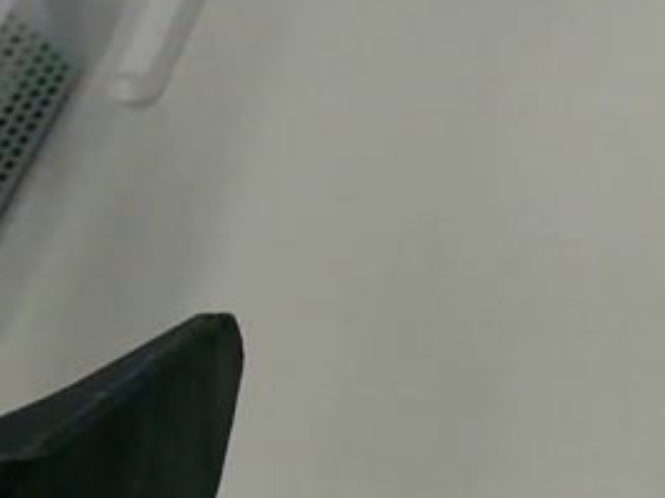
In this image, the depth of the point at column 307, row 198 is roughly 25 inches.
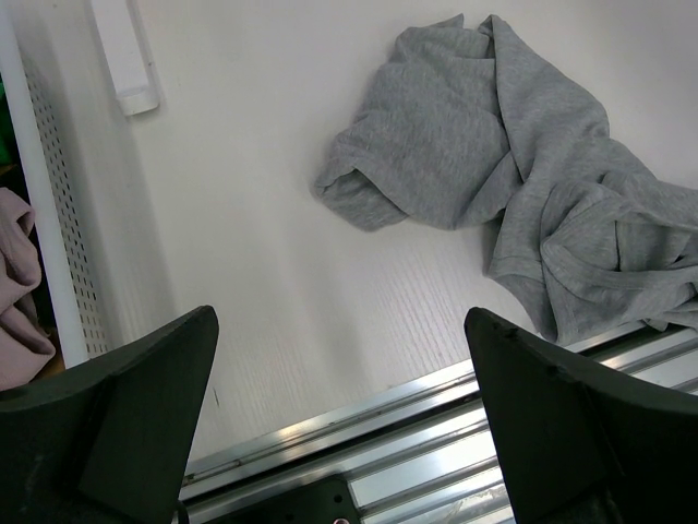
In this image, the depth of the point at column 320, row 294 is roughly 14 inches.
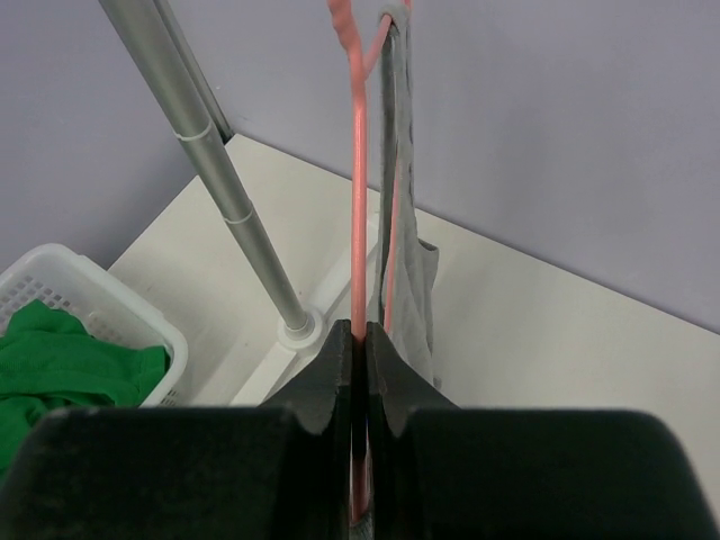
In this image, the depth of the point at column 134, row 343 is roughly 20 inches.
